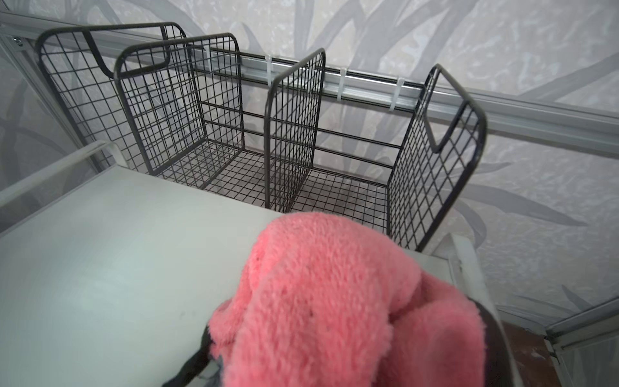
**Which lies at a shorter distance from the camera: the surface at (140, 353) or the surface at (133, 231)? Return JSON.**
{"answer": "surface at (140, 353)"}

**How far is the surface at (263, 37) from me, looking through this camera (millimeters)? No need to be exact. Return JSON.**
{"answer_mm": 312}

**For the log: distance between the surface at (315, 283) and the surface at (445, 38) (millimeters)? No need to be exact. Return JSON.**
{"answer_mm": 311}

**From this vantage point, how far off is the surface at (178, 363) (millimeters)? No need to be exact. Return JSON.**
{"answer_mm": 106}

